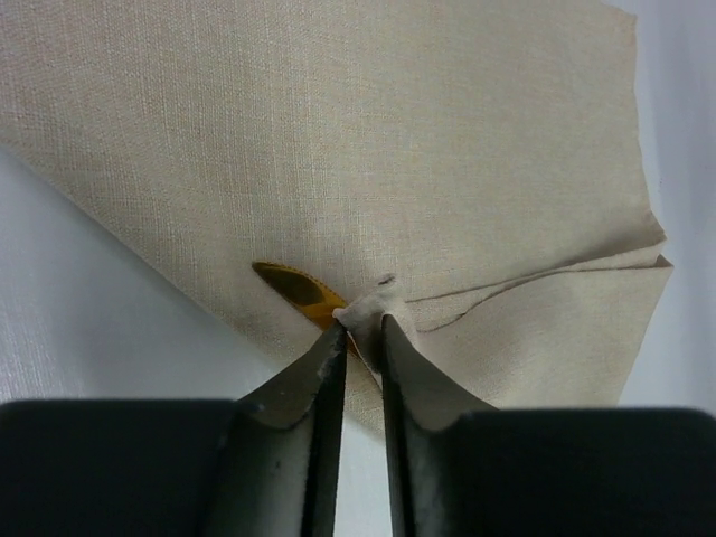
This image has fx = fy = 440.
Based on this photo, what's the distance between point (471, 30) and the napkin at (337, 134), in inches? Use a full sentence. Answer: Measured in 3D, the distance from point (471, 30) to the napkin at (337, 134) is 4.2 inches.
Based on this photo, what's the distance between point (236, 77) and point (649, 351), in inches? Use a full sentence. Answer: Measured in 3D, the distance from point (236, 77) to point (649, 351) is 13.4 inches.
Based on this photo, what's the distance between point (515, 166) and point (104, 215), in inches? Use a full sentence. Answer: Measured in 3D, the distance from point (515, 166) to point (104, 215) is 7.8 inches.
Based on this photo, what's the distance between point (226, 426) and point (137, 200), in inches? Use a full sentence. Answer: Measured in 3D, the distance from point (226, 426) to point (137, 200) is 4.7 inches.
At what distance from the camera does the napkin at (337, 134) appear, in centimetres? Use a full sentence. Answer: The distance from the camera to the napkin at (337, 134) is 17.5 centimetres.
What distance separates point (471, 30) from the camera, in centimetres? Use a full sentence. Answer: Along the camera's viewing axis, point (471, 30) is 22.3 centimetres out.
